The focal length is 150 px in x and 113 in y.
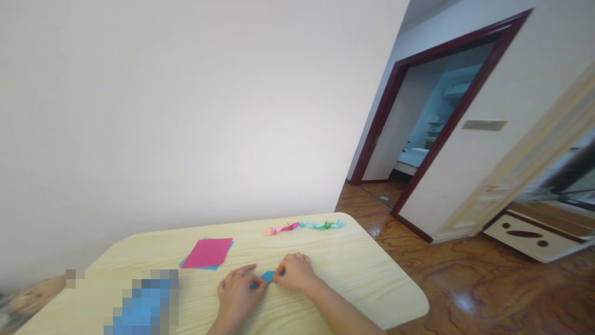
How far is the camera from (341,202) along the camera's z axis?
6.035 ft

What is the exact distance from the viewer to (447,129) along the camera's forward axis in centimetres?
127.1

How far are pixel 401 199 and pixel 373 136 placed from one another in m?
1.148

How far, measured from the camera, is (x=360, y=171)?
7.706 ft

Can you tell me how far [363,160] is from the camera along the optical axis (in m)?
2.275

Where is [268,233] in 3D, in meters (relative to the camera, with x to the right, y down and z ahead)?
(-0.108, 0.292, 0.501)

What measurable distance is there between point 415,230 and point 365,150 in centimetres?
139.1

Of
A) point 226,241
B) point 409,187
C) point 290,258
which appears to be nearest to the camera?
point 290,258

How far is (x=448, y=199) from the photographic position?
1242 mm

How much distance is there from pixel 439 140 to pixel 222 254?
71.89 inches

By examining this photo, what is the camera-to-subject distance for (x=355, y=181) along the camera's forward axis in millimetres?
2448

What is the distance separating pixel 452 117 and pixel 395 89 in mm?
945

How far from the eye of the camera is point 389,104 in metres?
1.930

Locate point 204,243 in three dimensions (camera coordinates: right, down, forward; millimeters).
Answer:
(-295, 304, 456)

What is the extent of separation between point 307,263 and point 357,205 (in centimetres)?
159.1

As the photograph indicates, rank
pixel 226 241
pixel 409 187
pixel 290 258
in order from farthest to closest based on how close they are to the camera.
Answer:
pixel 409 187, pixel 226 241, pixel 290 258

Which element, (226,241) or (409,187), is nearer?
(226,241)

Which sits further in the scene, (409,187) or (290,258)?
(409,187)

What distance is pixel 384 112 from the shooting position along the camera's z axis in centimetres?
192.8

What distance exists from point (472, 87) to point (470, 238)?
167.7 centimetres

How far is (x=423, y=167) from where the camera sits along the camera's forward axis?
4.652ft

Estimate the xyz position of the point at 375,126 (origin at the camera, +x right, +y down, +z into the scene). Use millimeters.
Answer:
(1015, -773, 2018)
